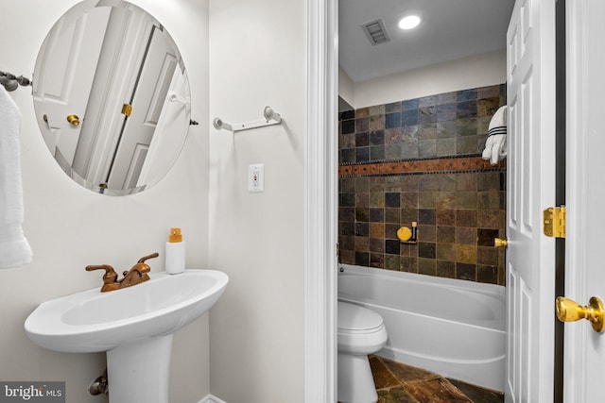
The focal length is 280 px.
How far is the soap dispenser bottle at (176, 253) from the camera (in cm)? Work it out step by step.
Edges: (175, 227), (175, 274)
Physical size ≈ 19.2 cm
Size in the image = 274 - 227 = 47 px
Distance from the camera = focal length · physical size / size in the image = 280 · 19.2 / 47 = 114.4 cm
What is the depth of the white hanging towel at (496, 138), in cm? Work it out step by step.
Edges: (497, 109), (496, 164)
Physical size ≈ 29.1 cm
Size in the image = √((497 - 496)² + (164 - 109)²) = 55 px
Distance from the camera = focal length · physical size / size in the image = 280 · 29.1 / 55 = 148.1 cm
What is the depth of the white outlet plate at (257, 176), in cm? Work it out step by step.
Edges: (256, 164), (255, 192)
Physical size ≈ 12.4 cm
Size in the image = √((256 - 255)² + (192 - 164)²) = 28 px
Distance from the camera = focal length · physical size / size in the image = 280 · 12.4 / 28 = 124.0 cm
